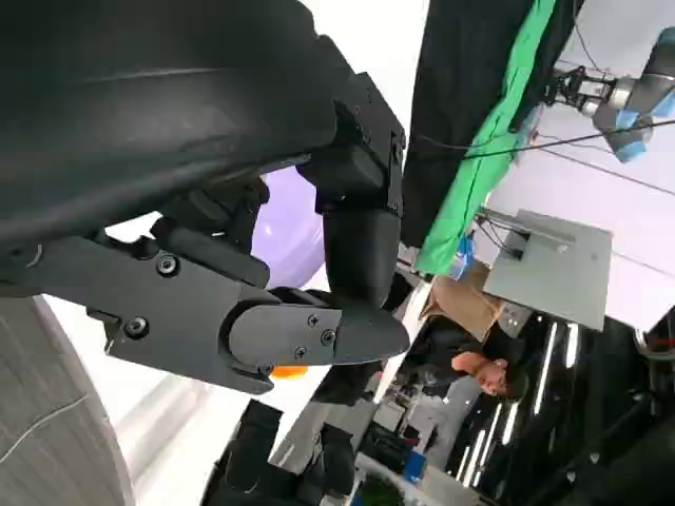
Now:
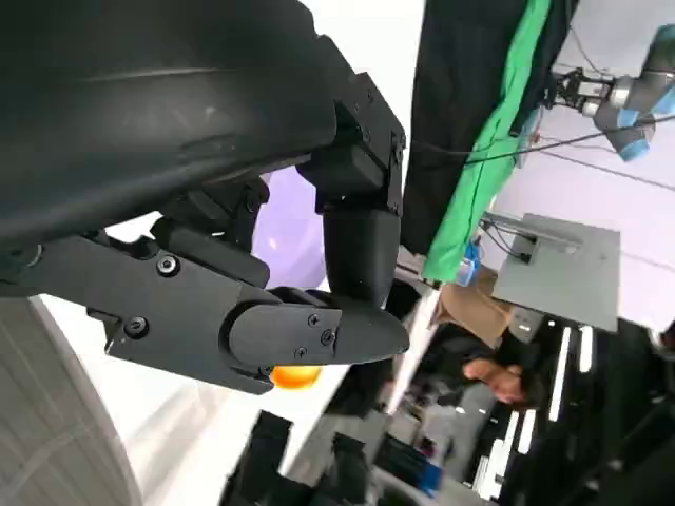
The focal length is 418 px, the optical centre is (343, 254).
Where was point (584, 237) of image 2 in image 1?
[577, 236]
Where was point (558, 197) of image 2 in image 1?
[553, 195]
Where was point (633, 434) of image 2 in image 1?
[612, 430]
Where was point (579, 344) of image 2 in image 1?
[565, 340]
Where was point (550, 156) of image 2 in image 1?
[547, 154]
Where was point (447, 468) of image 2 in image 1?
[430, 456]
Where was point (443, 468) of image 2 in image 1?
[426, 456]
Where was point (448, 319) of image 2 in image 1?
[438, 312]
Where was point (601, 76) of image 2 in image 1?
[603, 76]
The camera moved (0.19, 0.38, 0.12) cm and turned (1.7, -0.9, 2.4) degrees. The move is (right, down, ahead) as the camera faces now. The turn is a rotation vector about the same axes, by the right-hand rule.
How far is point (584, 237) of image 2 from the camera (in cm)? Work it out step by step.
In image 1: (577, 236)
Lens distortion: small
Without the rotation = (577, 236) rotated by (-1.7, 0.9, -2.4) degrees = (585, 238)
Shift in x = 585 − 584 = 1 px, too small to triangulate
Estimated depth ≈ 147.7 cm
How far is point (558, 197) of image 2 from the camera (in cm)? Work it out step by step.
In image 1: (553, 195)
Lens distortion: small
Without the rotation = (553, 195) rotated by (-1.7, 0.9, -2.4) degrees = (558, 198)
Shift in y = 198 − 197 = 1 px, too small to triangulate
Estimated depth ≈ 208.5 cm
